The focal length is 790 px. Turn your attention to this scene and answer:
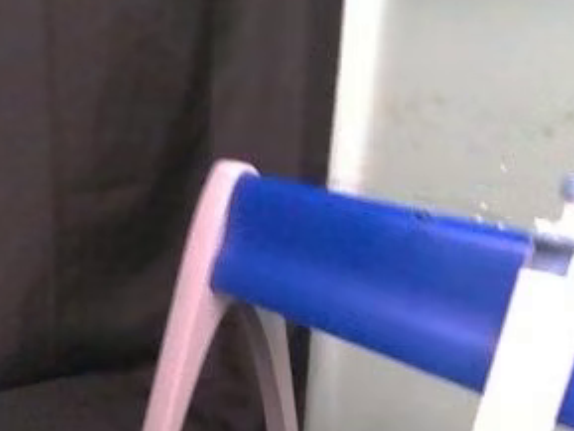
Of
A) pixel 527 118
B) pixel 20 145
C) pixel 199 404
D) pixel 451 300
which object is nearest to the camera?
pixel 451 300

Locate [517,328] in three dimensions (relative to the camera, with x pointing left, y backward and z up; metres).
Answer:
(-0.084, -0.293, -0.042)

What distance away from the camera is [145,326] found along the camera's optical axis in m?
0.853

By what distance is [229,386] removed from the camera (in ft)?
3.001

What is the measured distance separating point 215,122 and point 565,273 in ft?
1.962

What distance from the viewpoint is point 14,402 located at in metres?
0.745

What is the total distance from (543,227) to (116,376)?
622 mm

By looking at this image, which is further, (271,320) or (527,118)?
(527,118)

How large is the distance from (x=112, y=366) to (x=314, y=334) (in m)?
0.295

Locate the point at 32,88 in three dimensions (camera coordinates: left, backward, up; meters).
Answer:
(0.234, -0.720, 0.117)

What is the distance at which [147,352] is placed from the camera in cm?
86.2

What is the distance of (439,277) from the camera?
0.359m

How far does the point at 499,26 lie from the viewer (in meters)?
0.796

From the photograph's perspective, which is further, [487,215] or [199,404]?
[199,404]

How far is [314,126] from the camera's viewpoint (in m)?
0.913

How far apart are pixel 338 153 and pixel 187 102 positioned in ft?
0.689

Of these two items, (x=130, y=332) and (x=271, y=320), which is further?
(x=130, y=332)

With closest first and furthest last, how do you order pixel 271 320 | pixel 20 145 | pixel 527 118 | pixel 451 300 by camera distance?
pixel 451 300
pixel 271 320
pixel 20 145
pixel 527 118

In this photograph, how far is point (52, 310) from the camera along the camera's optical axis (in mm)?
780

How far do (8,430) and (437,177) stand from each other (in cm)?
51.2

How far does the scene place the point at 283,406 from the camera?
1.754 feet

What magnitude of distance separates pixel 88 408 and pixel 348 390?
1.230ft

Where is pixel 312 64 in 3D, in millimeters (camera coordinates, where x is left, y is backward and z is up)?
(-26, -892, 163)
